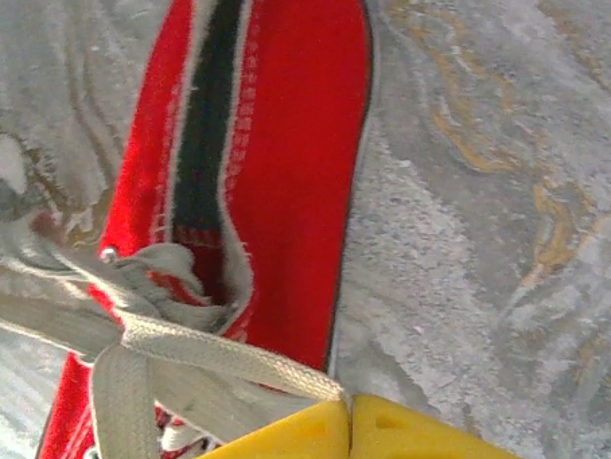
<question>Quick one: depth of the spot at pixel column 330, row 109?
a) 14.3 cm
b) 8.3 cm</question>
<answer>a) 14.3 cm</answer>
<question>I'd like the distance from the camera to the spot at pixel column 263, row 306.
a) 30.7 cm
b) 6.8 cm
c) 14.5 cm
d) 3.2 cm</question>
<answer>c) 14.5 cm</answer>
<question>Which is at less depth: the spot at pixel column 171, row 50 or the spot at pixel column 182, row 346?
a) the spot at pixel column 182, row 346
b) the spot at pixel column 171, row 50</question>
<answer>a) the spot at pixel column 182, row 346</answer>
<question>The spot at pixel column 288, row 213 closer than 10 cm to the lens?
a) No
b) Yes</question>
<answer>a) No</answer>
